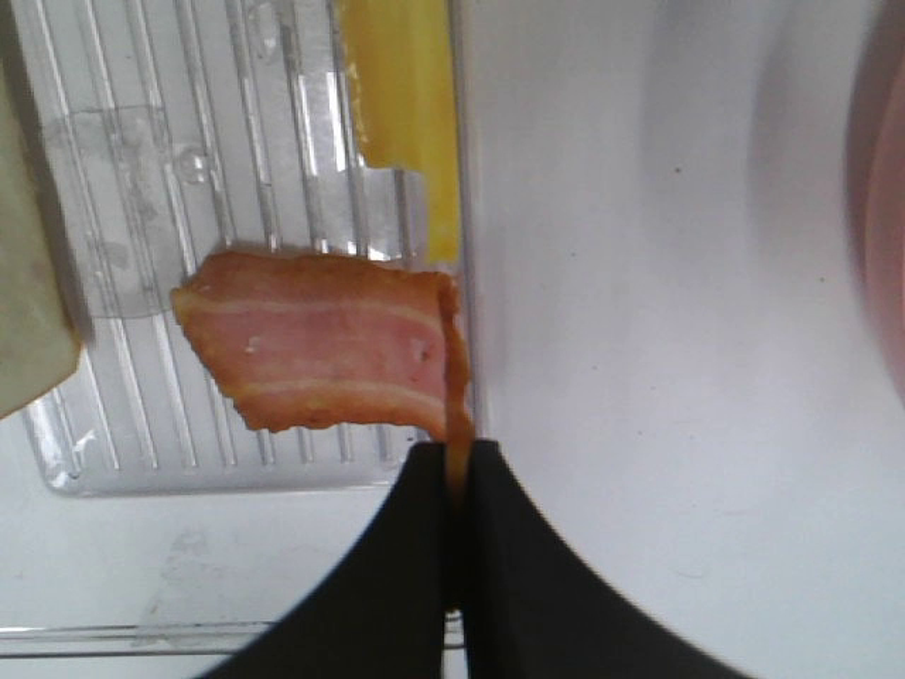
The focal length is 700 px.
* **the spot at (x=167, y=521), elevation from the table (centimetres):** 0
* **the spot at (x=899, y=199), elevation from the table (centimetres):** 2
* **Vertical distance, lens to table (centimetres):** 17
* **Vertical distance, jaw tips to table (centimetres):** 7
